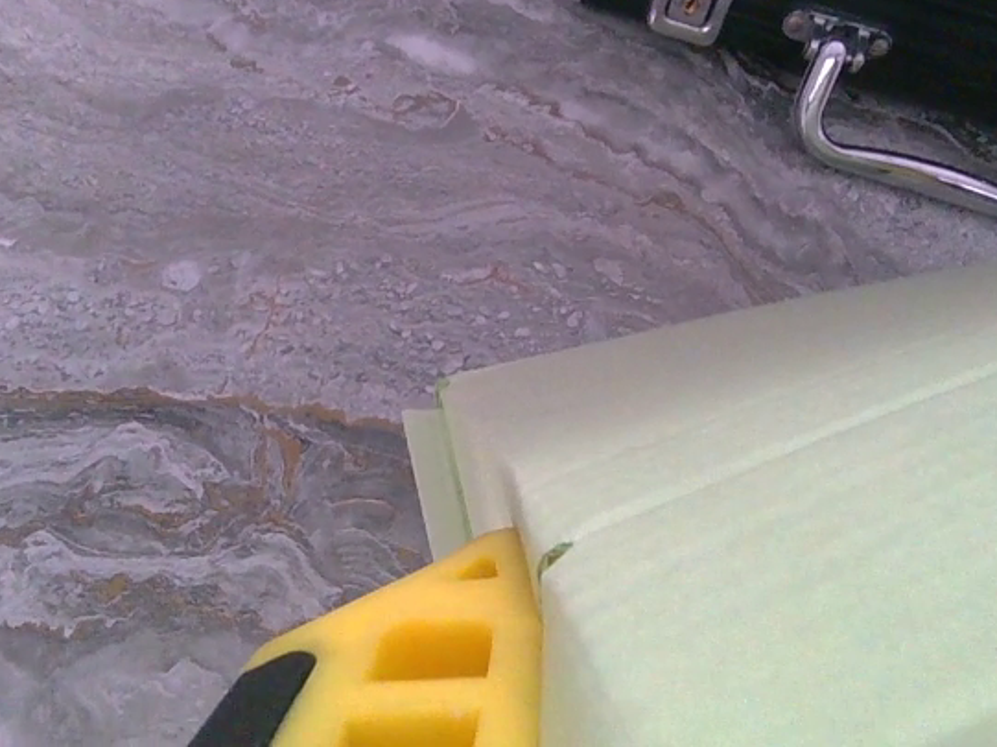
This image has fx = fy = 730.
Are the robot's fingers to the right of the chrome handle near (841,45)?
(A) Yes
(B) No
(B)
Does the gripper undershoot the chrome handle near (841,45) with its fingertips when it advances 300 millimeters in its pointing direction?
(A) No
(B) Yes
(A)
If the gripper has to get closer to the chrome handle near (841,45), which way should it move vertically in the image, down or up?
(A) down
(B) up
(B)
